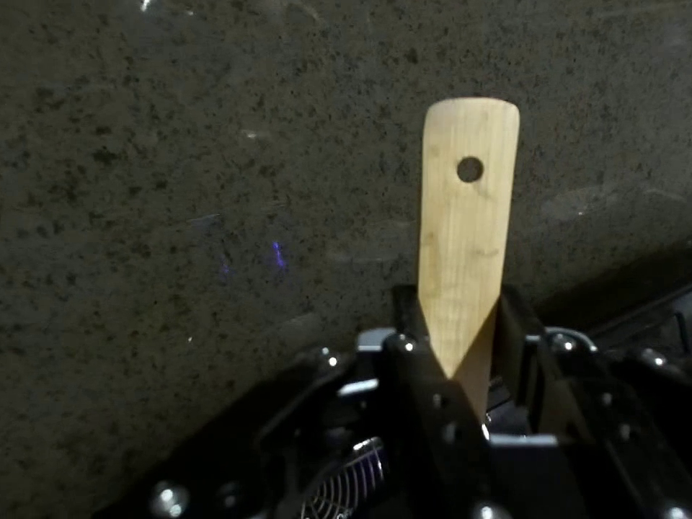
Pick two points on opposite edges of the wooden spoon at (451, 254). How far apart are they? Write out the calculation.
True size ~ 2.5 cm
Edge pixels: (419, 251), (504, 260)
Apparent size = sqrt((504 - 419)**2 + (260 - 251)**2) = 85 px
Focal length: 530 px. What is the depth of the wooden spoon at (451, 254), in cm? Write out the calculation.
Depth = focal length * true size / apparent size = 530 * 2.5 / 85 = 15.6 cm
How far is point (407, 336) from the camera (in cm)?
13.0
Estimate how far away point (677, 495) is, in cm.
7.3
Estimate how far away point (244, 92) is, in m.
0.35
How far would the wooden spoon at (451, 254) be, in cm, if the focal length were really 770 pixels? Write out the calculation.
Depth = focal length * true size / apparent size = 770 * 2.5 / 85 = 22.6 cm
